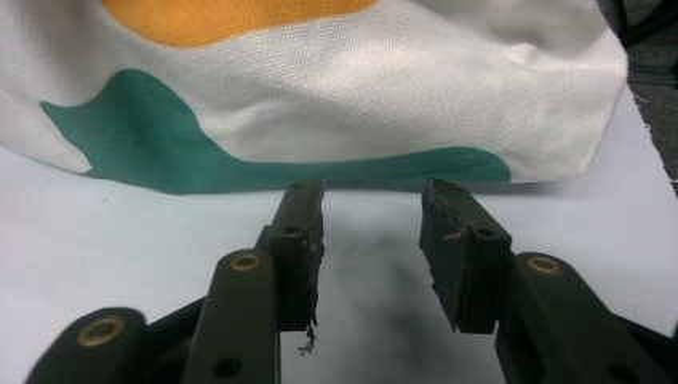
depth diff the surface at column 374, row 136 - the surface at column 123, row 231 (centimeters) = -2.4
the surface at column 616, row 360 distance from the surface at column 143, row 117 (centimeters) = 14.0
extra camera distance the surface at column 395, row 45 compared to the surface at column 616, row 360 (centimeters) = 5.5
